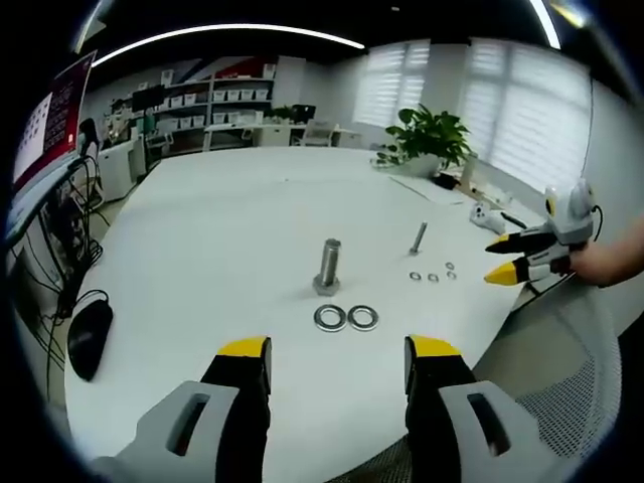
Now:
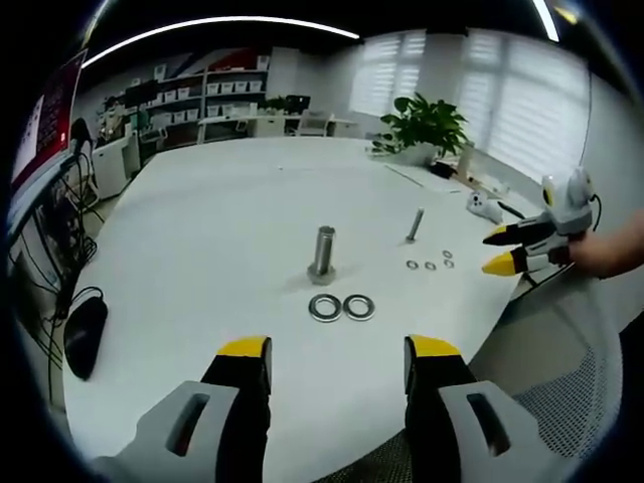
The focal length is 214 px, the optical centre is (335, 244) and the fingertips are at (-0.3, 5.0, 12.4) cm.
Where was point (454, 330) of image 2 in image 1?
[456, 340]
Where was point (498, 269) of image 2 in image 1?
[500, 278]
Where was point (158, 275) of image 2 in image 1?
[163, 280]
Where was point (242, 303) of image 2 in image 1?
[248, 311]
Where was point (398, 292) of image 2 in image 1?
[402, 303]
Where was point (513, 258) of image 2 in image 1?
[515, 267]
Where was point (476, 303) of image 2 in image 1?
[478, 313]
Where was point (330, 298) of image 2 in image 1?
[335, 309]
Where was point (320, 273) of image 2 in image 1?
[325, 284]
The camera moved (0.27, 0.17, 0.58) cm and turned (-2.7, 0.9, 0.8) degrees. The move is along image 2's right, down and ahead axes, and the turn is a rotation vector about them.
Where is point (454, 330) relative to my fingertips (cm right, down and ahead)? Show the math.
In image 1: (456, 340)
Lens distortion: too large to triangulate
Depth by eye ≈ 21.4 cm
Right of the camera ≈ 14.4 cm
Down from the camera ≈ 10.4 cm
From the fingertips = (right, down, depth) - fingertips = (14.4, 10.4, 21.4) - (-0.3, 5.0, 12.4) = (14.7, 5.4, 9.0) cm
Between the fingers? no
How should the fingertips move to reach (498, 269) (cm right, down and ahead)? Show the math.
In image 1: (500, 278)
Lens distortion: too large to triangulate
Depth by eye ≈ 21.4 cm
Right of the camera ≈ 21.1 cm
Down from the camera ≈ 3.1 cm
From the fingertips = (right, down, depth) - fingertips = (21.1, 3.1, 21.4) - (-0.3, 5.0, 12.4) = (21.4, -1.9, 9.0) cm
Between the fingers? no
